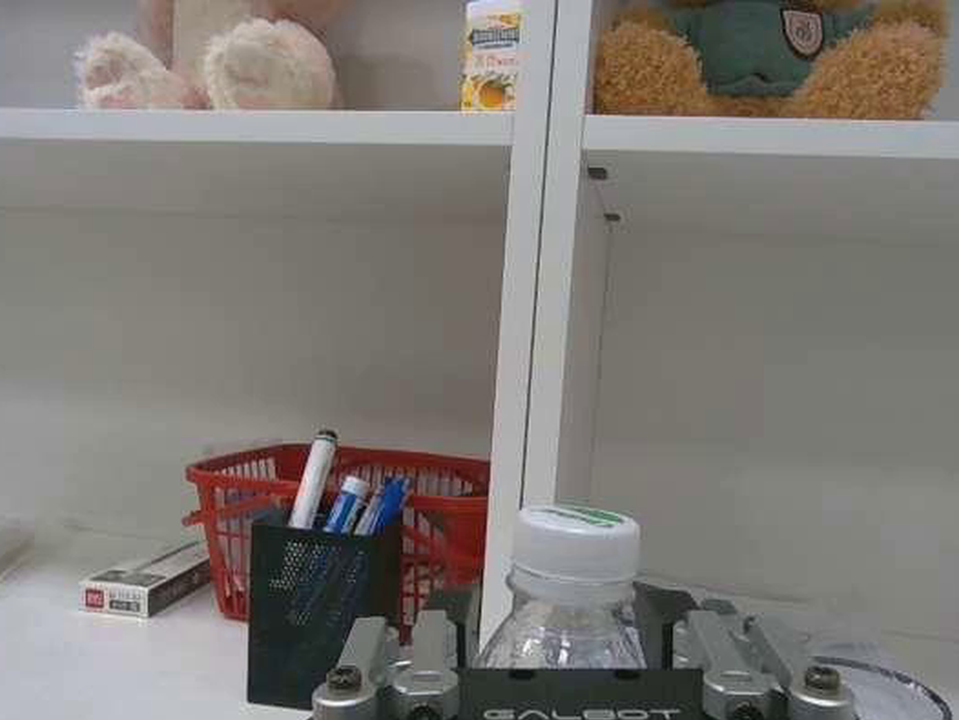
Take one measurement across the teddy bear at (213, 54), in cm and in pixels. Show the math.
True size ≈ 16.5 cm
Edges: (77, 54), (329, 54)
Apparent size = 329 − 77 = 252 px
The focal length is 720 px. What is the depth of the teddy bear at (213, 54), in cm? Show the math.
Depth = focal length × true size / apparent size = 720 × 16.5 / 252 = 47.1 cm
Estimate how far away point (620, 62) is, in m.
0.397
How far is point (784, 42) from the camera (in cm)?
48.2
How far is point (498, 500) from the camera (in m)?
0.410
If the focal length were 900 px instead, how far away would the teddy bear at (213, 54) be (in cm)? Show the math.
Depth = focal length × true size / apparent size = 900 × 16.5 / 252 = 58.9 cm
